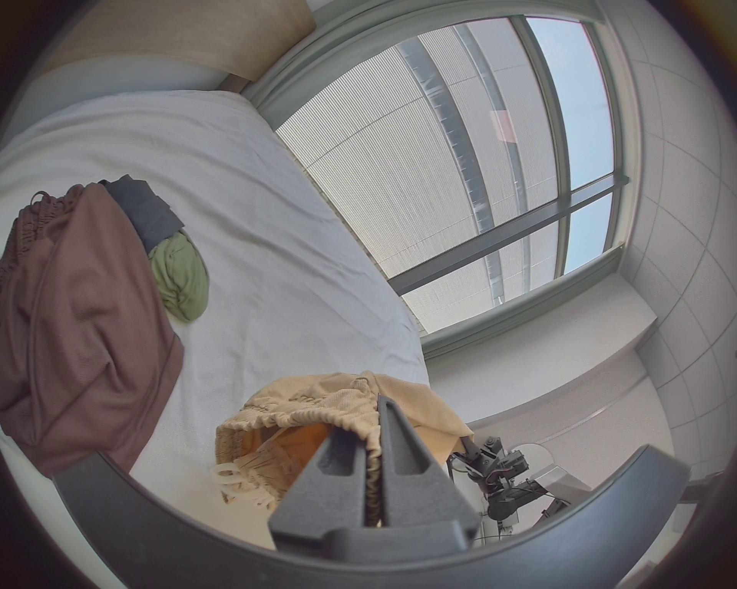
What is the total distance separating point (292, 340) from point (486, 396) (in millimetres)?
2046

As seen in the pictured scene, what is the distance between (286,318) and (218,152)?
0.499 metres

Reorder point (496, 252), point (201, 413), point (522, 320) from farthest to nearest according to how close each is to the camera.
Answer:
point (522, 320), point (496, 252), point (201, 413)

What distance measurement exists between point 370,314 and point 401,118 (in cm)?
106.3

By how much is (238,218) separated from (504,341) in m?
2.408

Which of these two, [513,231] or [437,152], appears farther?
[513,231]

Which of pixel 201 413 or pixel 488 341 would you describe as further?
pixel 488 341

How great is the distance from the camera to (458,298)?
170.6 cm

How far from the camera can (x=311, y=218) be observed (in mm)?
766

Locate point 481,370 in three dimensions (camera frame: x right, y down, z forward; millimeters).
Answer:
(1187, 793, 1838)

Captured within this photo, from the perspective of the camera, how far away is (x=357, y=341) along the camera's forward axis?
0.682 meters

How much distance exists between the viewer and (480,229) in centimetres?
137.0

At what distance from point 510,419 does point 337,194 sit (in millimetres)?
2853

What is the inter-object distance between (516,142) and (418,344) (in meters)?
1.625

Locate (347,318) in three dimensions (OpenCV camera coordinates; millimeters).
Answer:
(-71, 83, 697)

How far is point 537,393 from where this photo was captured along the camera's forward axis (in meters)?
1.407

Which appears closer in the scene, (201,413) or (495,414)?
(201,413)

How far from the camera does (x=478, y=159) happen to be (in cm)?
101.4

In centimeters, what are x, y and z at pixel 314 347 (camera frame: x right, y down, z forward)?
(-13.3, 13.1, 48.0)

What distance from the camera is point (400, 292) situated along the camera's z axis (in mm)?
1589

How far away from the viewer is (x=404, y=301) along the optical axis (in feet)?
5.480

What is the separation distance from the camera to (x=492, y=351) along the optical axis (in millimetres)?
1884

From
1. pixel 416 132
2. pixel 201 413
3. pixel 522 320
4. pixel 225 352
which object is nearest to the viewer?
pixel 201 413
